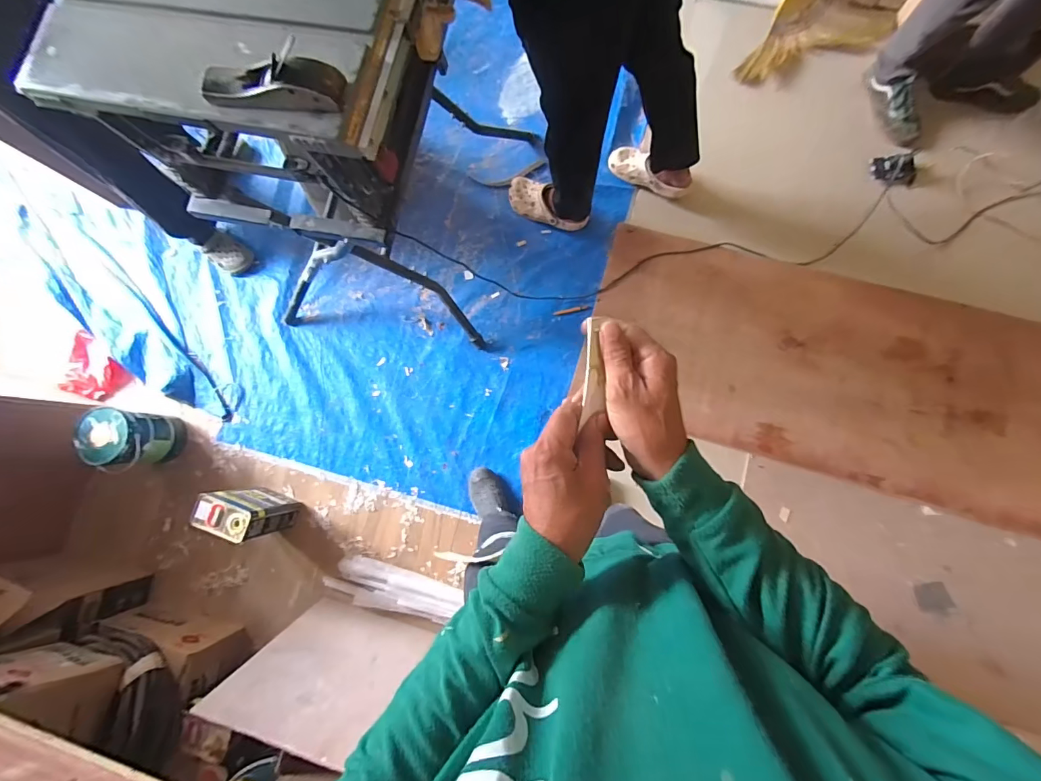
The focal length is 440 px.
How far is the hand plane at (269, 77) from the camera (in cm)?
59.8
